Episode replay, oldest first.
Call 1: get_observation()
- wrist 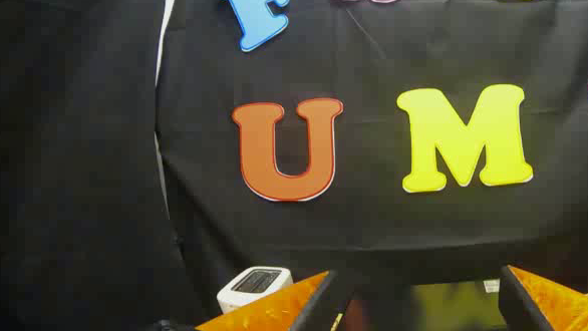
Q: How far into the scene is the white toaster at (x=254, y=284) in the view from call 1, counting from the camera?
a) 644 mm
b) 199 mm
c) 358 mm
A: a)
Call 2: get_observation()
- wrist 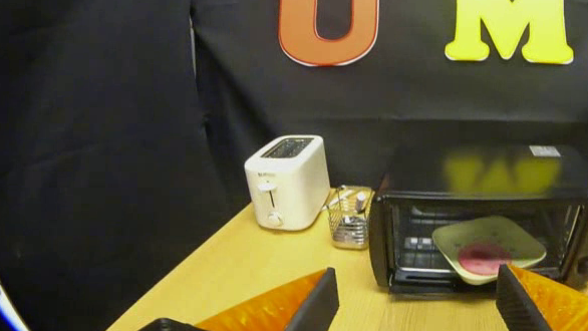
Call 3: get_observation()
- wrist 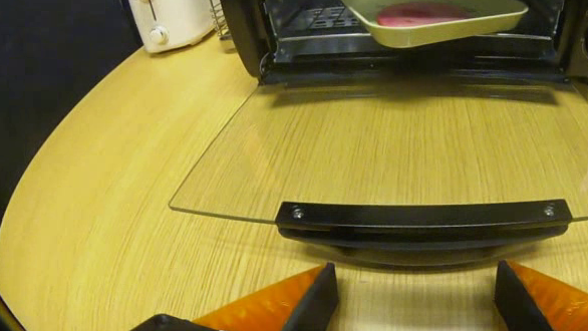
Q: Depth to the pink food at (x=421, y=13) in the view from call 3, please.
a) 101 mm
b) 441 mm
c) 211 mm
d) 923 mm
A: c)
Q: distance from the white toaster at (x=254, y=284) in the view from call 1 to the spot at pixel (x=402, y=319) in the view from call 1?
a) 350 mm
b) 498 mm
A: a)
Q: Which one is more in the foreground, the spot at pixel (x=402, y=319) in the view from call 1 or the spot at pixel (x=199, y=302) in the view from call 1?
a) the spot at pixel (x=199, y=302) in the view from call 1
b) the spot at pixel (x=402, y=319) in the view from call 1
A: b)
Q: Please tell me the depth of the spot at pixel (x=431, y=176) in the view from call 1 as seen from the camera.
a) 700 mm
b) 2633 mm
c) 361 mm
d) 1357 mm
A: a)
